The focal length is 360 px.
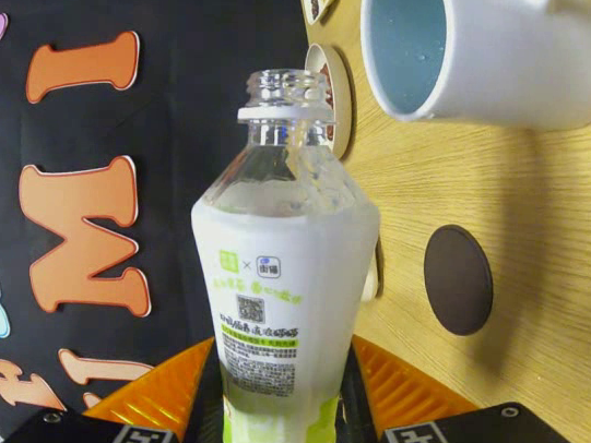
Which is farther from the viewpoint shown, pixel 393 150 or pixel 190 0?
pixel 190 0

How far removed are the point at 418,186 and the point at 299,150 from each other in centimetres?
25.4

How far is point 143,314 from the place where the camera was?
2.186 ft

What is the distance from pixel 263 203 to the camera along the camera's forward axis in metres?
0.09

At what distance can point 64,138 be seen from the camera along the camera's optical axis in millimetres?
634

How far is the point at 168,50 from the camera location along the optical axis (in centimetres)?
64.9

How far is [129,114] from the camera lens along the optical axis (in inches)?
25.43

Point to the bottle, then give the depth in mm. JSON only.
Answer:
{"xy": [283, 278], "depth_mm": 95}

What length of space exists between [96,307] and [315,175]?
2.429ft

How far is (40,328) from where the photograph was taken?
0.66 metres

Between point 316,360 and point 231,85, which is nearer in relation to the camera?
point 316,360

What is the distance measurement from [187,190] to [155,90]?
0.25 meters

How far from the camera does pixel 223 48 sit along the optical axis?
2.164ft

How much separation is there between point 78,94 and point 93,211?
0.996ft

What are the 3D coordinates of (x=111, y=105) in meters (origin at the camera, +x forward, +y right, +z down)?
(0.641, -0.384, -0.273)

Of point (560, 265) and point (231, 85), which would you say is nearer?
point (560, 265)

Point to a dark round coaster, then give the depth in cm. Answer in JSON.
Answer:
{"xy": [459, 279], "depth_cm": 26.8}

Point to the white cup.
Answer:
[486, 43]

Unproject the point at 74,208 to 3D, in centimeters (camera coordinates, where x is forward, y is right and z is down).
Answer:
(63.4, -45.0, -2.1)

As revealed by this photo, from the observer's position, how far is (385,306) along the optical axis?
0.43 m
